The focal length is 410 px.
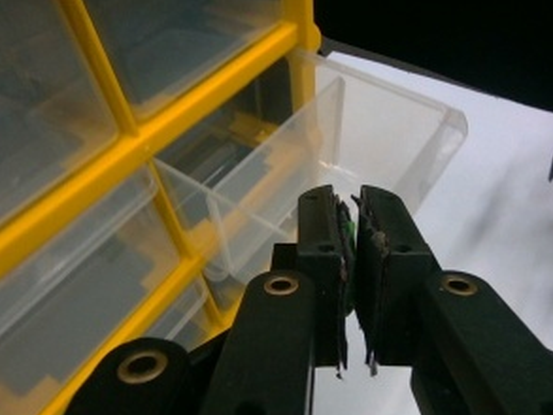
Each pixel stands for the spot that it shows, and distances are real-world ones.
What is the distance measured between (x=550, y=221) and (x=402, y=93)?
0.270m

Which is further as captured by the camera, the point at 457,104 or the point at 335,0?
the point at 335,0

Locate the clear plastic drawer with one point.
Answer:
(380, 138)

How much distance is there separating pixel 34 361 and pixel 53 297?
0.033 metres

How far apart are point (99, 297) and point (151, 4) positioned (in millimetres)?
138

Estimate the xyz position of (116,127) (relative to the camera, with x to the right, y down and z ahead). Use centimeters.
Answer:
(-6.8, -3.4, 17.9)

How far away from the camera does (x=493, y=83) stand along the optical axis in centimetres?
121.8

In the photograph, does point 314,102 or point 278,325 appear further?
point 314,102

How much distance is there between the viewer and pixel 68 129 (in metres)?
0.162

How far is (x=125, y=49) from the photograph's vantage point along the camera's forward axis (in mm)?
170

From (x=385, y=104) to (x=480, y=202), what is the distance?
0.769ft

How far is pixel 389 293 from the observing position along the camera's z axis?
7.8 centimetres

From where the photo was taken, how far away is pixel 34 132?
0.153m

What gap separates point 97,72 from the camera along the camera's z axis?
0.161 metres

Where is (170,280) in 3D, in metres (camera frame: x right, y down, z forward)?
(-0.062, 0.043, 0.248)

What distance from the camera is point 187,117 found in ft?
0.659

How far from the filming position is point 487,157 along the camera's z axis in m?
0.450

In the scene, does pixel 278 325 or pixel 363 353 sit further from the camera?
pixel 363 353
